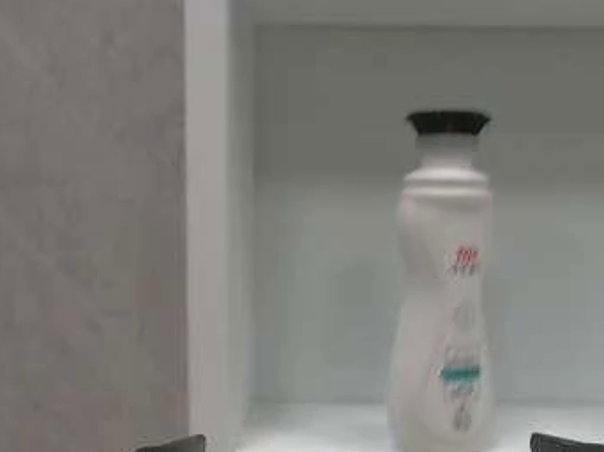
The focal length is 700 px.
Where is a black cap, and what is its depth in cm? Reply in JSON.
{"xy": [445, 120], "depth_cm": 28.2}
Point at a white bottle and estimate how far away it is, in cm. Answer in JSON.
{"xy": [442, 415], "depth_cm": 29.4}
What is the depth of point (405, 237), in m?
0.291
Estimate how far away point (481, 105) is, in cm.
37.4
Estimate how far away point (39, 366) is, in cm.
38.5
